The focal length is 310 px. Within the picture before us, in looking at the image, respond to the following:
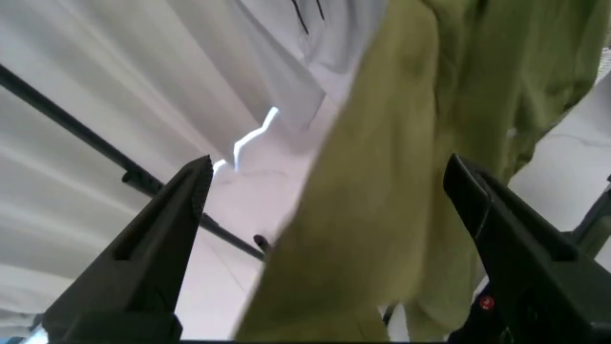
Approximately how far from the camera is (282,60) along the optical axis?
2.432 ft

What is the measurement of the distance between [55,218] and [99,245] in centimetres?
22.8

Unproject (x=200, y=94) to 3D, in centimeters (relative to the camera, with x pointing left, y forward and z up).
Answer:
(43.7, 129.5, 33.5)

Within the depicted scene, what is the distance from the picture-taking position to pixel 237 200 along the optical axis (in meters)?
1.42

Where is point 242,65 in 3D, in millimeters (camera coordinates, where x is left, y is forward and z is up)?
(271, 1330, 467)

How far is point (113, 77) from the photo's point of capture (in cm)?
105.1

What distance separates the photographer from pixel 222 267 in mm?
1270

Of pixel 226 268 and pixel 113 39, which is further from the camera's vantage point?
pixel 226 268

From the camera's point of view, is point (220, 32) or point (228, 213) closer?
point (220, 32)

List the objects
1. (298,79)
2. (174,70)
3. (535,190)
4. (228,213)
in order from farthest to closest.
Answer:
(228,213)
(174,70)
(535,190)
(298,79)

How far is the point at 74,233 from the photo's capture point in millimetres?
1230

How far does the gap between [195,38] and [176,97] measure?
239 millimetres

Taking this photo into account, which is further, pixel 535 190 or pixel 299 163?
pixel 299 163

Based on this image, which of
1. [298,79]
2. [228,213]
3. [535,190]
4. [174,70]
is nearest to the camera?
[298,79]

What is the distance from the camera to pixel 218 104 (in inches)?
54.00

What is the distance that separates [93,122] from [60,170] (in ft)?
0.68

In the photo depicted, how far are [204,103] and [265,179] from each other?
1.394ft

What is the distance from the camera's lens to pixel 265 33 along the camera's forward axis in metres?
0.68

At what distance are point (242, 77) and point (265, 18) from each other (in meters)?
0.77

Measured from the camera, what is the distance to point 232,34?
121.9 centimetres

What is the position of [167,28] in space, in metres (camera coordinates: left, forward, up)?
(0.484, 1.077, 0.513)

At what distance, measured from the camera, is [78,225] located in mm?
1221

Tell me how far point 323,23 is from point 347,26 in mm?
51
